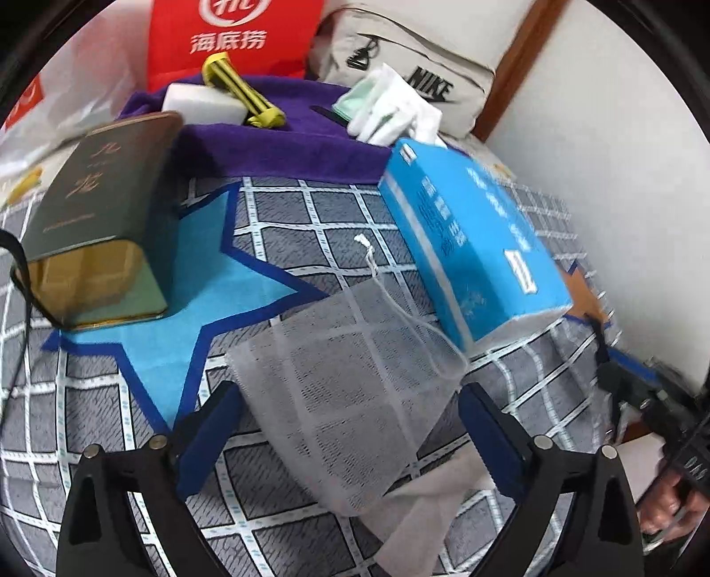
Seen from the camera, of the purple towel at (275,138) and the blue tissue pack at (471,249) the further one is the purple towel.
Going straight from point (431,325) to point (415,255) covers 0.052 meters.
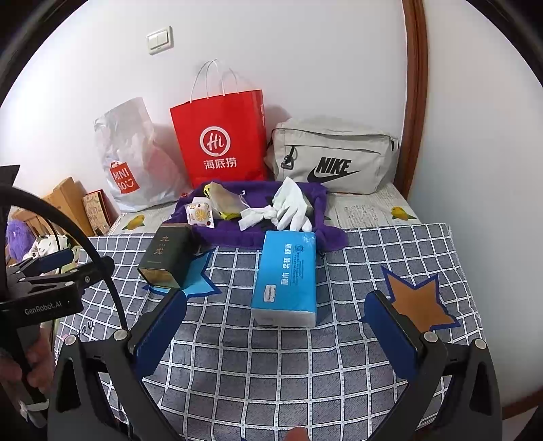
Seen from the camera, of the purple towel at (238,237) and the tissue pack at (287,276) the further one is the purple towel.
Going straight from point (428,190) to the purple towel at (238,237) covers 0.632 meters.
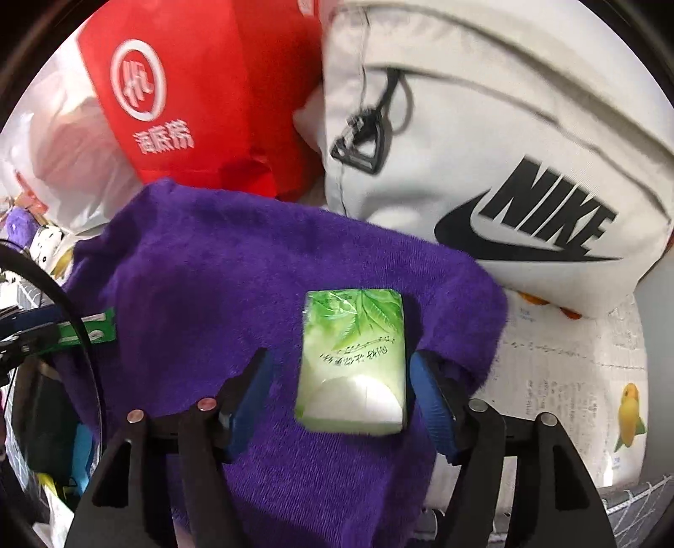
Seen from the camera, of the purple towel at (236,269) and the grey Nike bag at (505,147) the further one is the purple towel.
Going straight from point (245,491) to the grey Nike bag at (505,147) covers 0.233 meters.
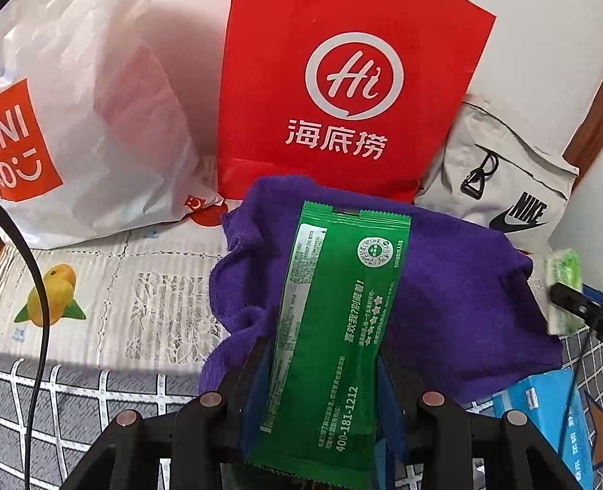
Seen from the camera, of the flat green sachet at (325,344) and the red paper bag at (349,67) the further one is the red paper bag.
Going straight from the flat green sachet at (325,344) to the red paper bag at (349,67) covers 0.220 meters.
